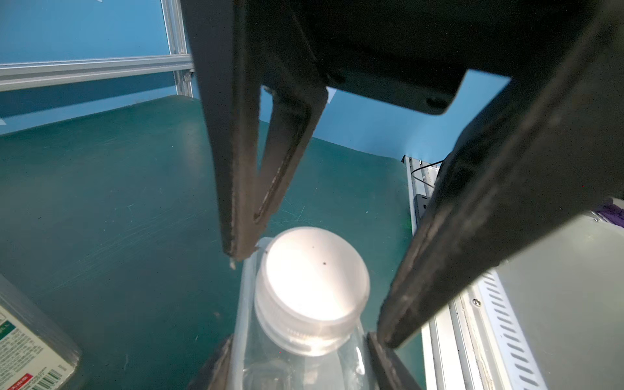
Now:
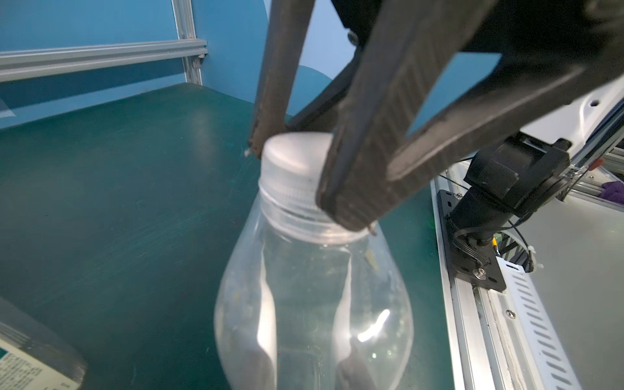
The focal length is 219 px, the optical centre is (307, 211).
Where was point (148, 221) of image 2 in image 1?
[139, 223]
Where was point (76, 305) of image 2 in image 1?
[70, 299]
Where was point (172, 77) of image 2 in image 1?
[163, 89]
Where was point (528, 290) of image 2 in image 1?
[494, 282]
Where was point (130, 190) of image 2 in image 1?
[122, 195]
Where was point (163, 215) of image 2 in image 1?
[154, 218]
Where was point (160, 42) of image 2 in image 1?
[152, 56]
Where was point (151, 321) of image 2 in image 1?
[143, 313]
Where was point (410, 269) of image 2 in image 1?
[387, 265]
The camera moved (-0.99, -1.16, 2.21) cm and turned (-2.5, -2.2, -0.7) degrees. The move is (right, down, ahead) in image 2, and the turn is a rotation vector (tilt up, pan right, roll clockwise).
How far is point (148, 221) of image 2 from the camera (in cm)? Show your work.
Match in image 1: (139, 223)
Lens distortion: small
Without the rotation = (139, 223) rotated by (2.5, 2.2, 0.7) degrees = (152, 211)
Shift in y = 211 - 221 = -10 px
Pixels from centre = 211 - 211 = 0 px
Depth = (focal length × move down - pixels from centre × move ahead) / shift = (219 × (-1.16) - 0 × 2.21) / (-10) = (-254.04 - 0) / (-10) = -254.04 / (-10) = 25.4 cm
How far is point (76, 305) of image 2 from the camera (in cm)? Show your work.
Match in image 1: (70, 299)
Lens distortion: small, but non-square pixels can throw off triangulation
Estimated depth ≈ 18.7 cm
